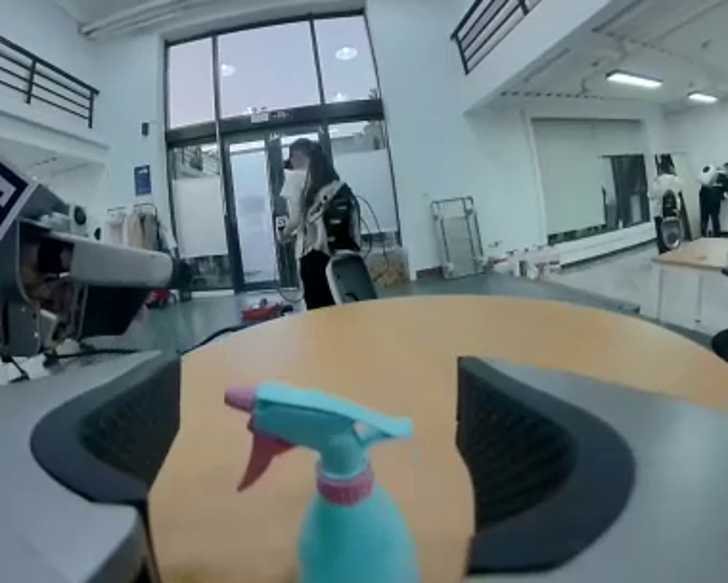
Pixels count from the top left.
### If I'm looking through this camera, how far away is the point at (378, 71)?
3415 mm

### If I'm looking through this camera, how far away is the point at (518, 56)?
2279 mm

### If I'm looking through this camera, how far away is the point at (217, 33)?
3014 mm

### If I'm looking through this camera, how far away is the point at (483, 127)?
3772 mm

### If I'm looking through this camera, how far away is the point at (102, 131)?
2892 mm

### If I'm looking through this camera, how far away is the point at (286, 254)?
4071 mm

